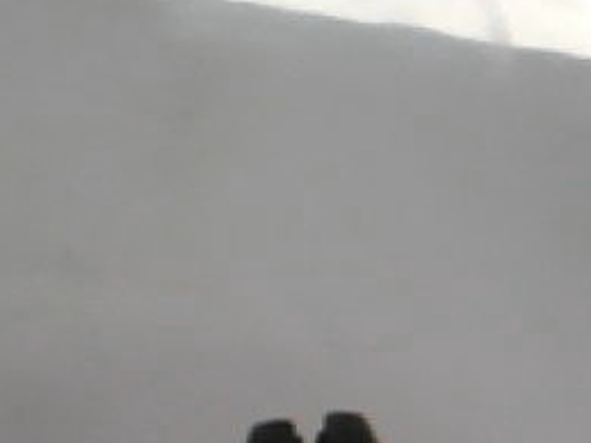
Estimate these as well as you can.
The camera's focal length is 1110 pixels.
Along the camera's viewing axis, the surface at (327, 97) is 21.6cm out.
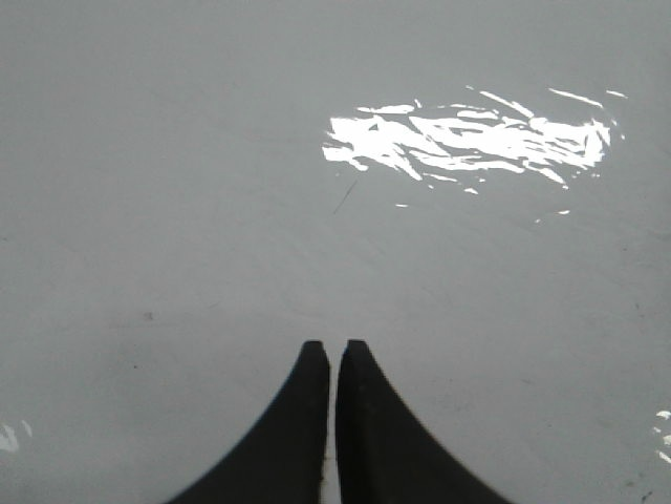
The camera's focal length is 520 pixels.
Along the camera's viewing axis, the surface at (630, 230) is 21.8cm out.
